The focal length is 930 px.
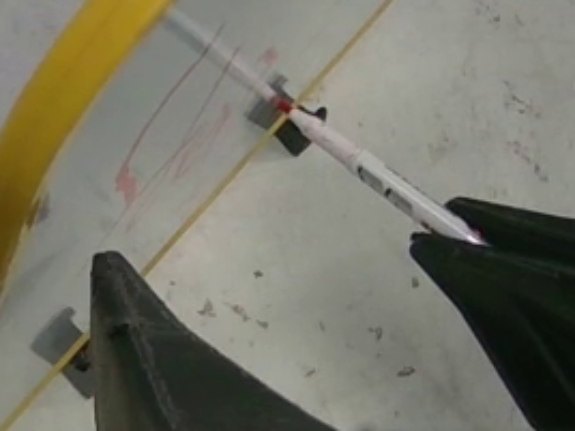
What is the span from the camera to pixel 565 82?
0.60m

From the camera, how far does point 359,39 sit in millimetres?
509

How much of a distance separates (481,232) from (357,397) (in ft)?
0.42

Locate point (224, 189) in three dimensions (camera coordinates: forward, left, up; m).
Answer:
(0.433, 0.030, 0.012)

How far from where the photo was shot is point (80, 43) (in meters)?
0.09

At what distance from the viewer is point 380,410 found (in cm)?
46.3

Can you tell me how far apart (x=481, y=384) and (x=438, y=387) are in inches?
1.14

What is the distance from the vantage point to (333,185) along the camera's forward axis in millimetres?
476

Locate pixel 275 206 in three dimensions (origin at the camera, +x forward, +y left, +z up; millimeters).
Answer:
(450, 7, 4)

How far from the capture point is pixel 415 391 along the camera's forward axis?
47.8 centimetres

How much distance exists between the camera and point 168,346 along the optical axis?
10.0cm

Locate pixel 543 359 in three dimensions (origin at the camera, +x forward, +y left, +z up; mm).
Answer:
(350, -83, -48)

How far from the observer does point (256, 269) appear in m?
0.43

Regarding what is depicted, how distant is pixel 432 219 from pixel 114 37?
0.28 m

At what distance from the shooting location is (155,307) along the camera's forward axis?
0.11 metres

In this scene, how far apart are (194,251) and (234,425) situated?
0.34 metres
